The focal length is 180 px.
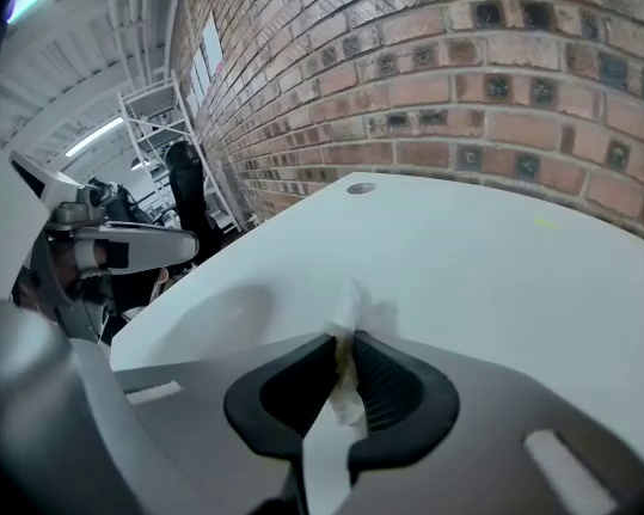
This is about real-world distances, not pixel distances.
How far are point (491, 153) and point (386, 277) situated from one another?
28.4 centimetres

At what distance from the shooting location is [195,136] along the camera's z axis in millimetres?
1496

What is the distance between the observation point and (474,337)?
96 millimetres

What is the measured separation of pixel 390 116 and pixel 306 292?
359 millimetres

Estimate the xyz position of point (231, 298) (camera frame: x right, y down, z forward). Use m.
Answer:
(-0.105, 0.047, 0.198)

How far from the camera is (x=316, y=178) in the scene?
22.48 inches

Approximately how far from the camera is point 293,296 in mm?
176

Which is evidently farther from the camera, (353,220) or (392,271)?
(353,220)

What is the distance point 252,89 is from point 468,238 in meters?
0.82

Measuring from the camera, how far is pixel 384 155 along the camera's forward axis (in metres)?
0.35

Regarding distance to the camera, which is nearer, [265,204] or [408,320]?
[408,320]

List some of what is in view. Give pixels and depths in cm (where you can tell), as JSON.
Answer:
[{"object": "small white tissue", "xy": [351, 308]}, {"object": "small round grommet", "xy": [359, 188], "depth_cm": 33.2}, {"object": "table", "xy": [486, 264], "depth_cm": 13.0}]

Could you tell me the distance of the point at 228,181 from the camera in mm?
1408

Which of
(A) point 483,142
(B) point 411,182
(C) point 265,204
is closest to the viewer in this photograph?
(A) point 483,142

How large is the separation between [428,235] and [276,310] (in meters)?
0.18

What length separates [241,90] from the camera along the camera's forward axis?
21.62 inches

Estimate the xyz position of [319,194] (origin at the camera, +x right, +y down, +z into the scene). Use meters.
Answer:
(-0.007, -0.131, 0.359)

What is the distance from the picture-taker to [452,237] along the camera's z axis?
0.17 metres
